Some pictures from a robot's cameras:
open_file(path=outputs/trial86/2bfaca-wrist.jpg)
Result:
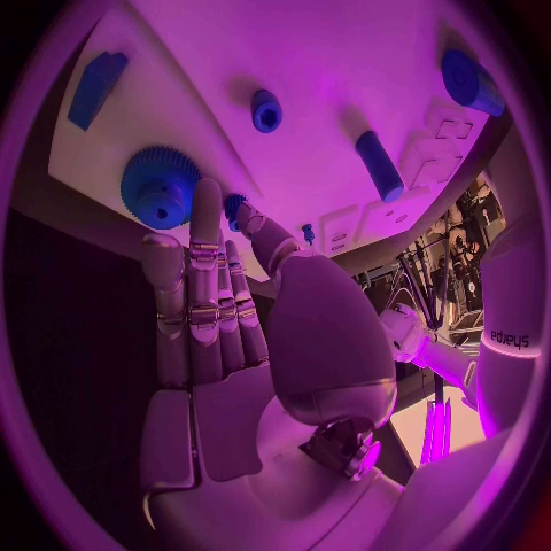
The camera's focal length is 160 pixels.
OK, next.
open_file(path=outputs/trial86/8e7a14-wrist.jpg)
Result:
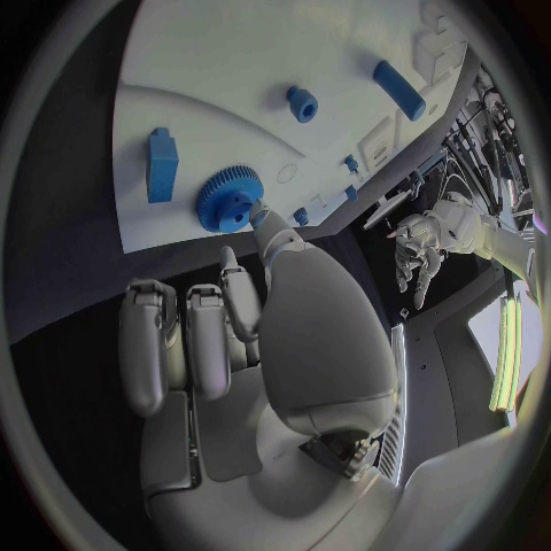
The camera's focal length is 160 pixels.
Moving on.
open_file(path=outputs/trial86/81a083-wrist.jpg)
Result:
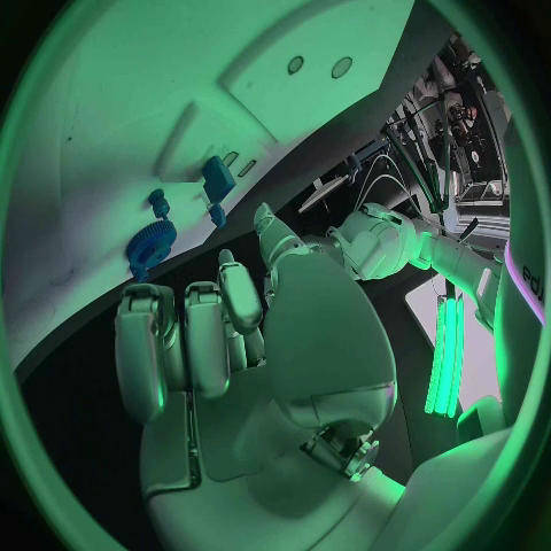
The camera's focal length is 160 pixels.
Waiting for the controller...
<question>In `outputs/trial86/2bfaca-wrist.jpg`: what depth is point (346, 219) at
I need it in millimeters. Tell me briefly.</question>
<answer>About 181 millimetres.</answer>
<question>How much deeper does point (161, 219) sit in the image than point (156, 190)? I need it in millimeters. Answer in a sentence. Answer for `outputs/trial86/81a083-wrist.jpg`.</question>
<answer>It's 38 millimetres farther away.</answer>
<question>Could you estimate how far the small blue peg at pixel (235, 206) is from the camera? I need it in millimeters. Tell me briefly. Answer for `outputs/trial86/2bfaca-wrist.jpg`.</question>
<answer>Somewhere near 119 millimetres.</answer>
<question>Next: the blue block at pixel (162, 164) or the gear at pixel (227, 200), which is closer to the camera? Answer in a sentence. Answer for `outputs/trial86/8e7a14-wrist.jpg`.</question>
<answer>That's the blue block.</answer>
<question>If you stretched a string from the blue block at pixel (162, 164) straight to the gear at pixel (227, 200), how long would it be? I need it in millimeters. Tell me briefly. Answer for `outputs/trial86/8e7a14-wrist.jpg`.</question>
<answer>Roughly 62 millimetres in a straight line.</answer>
